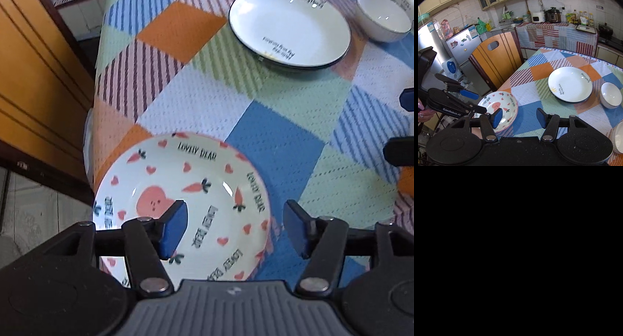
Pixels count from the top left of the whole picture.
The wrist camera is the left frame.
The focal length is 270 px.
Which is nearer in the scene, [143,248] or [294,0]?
[143,248]

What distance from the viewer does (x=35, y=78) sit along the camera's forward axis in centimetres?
46.9

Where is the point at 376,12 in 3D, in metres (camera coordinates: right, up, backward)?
(0.320, 0.291, -0.380)

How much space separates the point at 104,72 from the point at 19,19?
10.34 inches

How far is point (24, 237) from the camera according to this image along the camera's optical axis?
1.058m

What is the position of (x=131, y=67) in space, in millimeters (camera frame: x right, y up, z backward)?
(-122, 157, -401)

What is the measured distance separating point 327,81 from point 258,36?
12.7 centimetres

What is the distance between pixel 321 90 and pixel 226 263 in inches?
10.84

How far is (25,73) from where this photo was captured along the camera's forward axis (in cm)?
43.6

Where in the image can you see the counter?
[287, 143]

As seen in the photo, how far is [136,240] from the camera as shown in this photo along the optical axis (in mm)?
88

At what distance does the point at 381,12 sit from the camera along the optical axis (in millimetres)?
378

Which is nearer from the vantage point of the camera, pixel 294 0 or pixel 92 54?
pixel 294 0

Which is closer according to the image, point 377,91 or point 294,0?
point 377,91

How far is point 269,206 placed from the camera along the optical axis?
0.281 m

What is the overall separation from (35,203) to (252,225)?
47.47 inches

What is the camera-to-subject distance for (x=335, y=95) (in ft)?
1.186

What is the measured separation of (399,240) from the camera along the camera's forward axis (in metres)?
0.074
